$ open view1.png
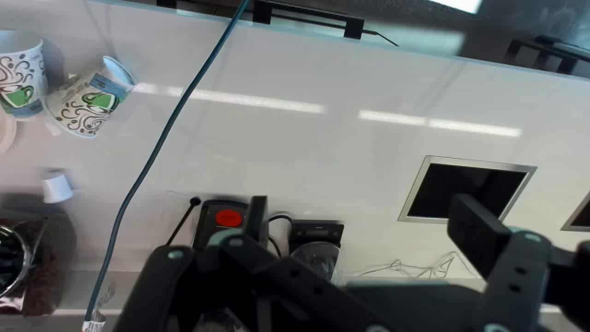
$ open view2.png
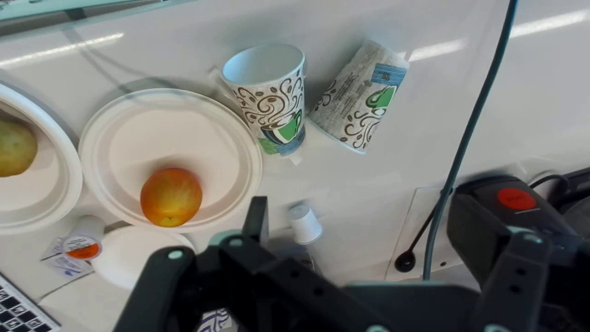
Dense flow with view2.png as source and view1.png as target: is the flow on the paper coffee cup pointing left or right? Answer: Left.
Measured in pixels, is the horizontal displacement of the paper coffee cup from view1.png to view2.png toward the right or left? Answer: Right.
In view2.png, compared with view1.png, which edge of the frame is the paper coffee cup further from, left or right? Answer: Left.
